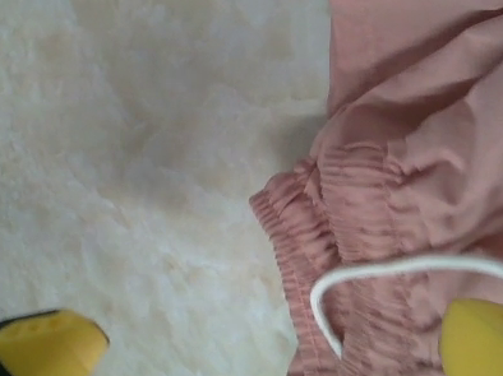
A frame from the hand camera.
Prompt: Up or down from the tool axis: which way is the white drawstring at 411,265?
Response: It's down.

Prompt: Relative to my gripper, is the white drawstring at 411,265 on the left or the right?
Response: For the white drawstring at 411,265, it's right.

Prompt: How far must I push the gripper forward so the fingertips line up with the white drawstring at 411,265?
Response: That'd be 0.084 m.

